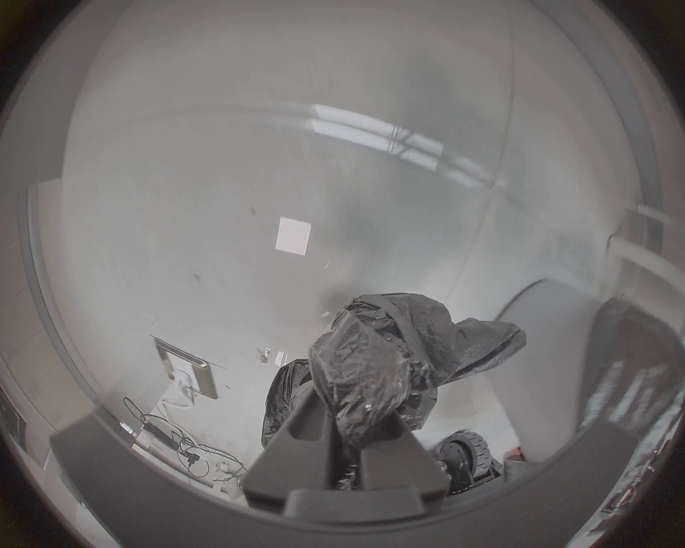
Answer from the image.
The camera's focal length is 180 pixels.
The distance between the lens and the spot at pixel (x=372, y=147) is 6 in.
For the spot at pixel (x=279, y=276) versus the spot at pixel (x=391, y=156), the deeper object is the spot at pixel (x=279, y=276).
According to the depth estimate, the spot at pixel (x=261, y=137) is 6 in from the camera.
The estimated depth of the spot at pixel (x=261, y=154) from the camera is 6 in.
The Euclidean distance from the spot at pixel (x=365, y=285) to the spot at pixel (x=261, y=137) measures 7 in.
